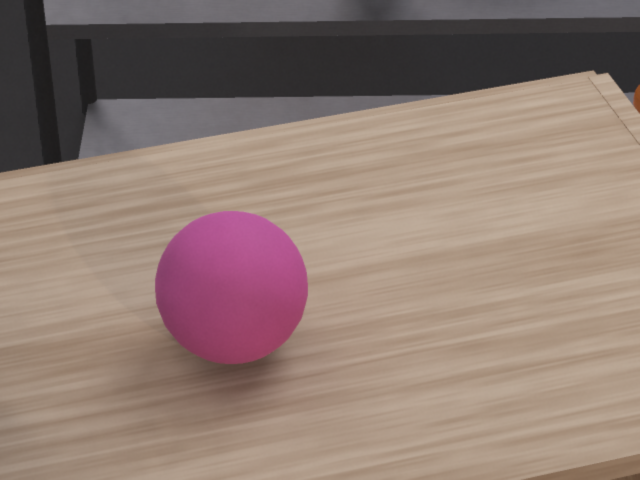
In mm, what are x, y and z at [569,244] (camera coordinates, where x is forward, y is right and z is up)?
(552, 71, -1)

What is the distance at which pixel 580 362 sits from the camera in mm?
511

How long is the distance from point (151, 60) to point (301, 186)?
1.94 metres

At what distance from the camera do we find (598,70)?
2.46 m

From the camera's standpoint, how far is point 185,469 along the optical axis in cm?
48.1

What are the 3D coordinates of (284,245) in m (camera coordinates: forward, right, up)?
(0.497, -0.009, -0.001)

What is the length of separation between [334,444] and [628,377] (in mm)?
80

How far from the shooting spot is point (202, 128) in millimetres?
2335

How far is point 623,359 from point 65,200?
6.77 inches

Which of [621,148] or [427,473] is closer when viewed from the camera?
[427,473]

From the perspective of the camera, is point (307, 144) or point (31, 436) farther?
point (307, 144)

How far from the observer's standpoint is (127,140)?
2.32 metres

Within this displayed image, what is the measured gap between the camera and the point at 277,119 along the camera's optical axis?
7.703 ft

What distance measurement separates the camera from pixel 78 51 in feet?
7.68

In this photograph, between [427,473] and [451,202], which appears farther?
[451,202]

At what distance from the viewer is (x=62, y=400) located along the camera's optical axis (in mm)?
502

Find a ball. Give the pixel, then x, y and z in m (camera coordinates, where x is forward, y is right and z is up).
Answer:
(231, 287), at (0.487, -0.022, -0.012)
